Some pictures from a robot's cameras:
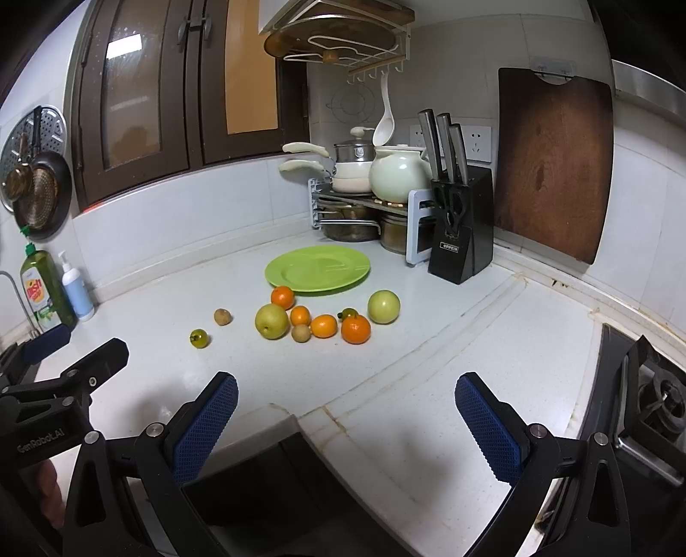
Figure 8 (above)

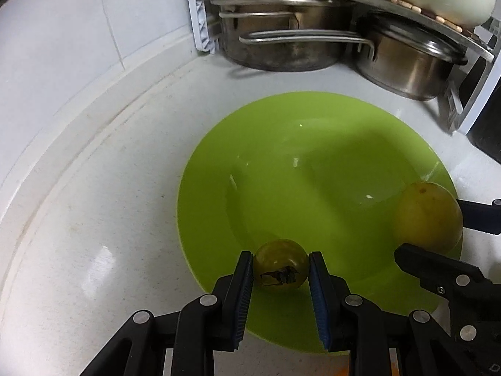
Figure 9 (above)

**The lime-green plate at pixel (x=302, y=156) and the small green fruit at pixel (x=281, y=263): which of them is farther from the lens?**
The lime-green plate

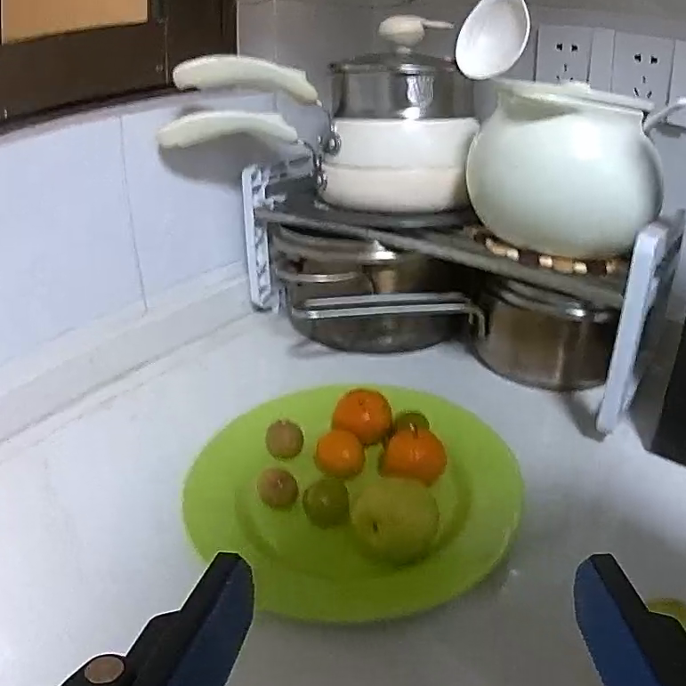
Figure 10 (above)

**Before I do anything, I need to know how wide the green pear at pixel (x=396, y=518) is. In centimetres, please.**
Approximately 5.1 cm

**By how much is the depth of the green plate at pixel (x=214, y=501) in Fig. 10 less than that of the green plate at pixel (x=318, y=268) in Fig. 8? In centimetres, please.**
24.1 cm

